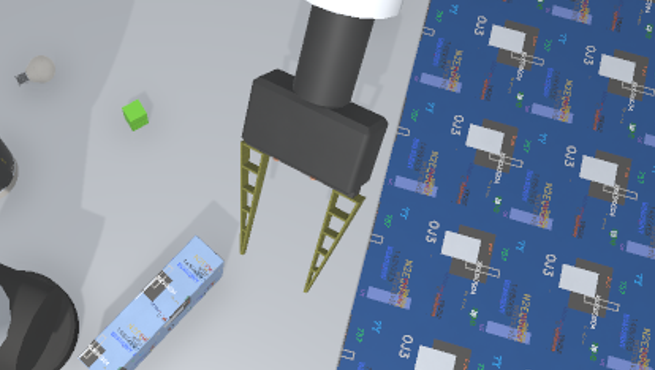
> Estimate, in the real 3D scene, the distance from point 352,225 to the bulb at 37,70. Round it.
16 inches
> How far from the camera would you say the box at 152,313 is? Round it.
27 inches
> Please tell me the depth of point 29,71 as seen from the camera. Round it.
32 inches
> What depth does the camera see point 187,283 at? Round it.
28 inches
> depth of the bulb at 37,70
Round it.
32 inches
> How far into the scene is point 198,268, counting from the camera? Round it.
28 inches
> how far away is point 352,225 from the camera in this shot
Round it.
33 inches
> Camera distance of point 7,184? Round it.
30 inches
